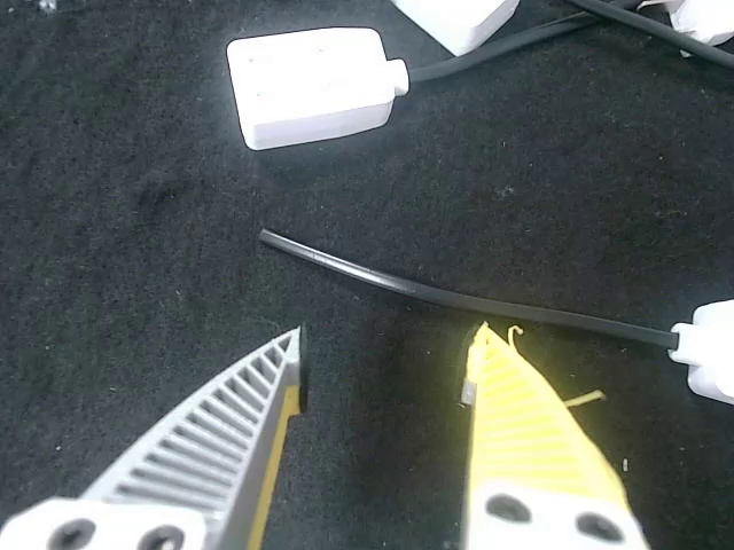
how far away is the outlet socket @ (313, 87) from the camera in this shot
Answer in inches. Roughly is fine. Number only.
6
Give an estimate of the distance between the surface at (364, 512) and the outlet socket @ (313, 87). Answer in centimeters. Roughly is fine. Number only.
12
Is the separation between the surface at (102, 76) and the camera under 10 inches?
yes
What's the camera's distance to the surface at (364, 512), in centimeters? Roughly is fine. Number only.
15
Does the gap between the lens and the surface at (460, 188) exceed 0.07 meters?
yes
